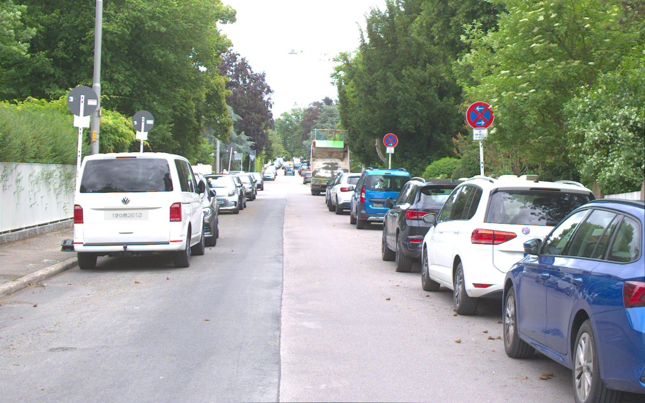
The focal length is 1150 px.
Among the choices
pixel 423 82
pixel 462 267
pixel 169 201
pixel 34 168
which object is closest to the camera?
pixel 462 267

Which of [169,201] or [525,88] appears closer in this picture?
[169,201]

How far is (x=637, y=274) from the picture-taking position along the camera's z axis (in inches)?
286

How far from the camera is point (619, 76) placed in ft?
80.7

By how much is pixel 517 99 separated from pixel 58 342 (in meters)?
14.6

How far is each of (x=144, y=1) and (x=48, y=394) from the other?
103 feet

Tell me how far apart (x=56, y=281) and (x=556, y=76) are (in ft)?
36.2

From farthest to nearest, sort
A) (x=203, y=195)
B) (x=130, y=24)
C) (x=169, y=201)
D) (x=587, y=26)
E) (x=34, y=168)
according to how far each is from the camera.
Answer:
(x=130, y=24), (x=34, y=168), (x=587, y=26), (x=203, y=195), (x=169, y=201)

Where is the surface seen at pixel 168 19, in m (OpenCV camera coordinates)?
(-4.84, -5.61, 36.63)

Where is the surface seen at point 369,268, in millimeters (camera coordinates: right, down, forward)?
(848, 1238, 20041)

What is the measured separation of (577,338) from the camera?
8093 millimetres

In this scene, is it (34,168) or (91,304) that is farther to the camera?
(34,168)

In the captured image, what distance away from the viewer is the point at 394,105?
190 feet

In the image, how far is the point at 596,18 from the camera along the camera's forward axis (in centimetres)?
2327

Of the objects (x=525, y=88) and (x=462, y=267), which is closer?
(x=462, y=267)

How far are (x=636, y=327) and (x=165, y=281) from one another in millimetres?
11066

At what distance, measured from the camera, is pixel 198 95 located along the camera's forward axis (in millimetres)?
40781

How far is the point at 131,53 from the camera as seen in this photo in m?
37.9

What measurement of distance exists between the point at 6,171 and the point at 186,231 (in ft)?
19.1

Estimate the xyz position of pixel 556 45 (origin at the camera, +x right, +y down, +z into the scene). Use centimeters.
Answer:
(470, -301, 2294)

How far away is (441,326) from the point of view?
499 inches

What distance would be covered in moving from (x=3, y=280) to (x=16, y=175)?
7.91 meters

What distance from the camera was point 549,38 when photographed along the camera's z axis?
23197 mm
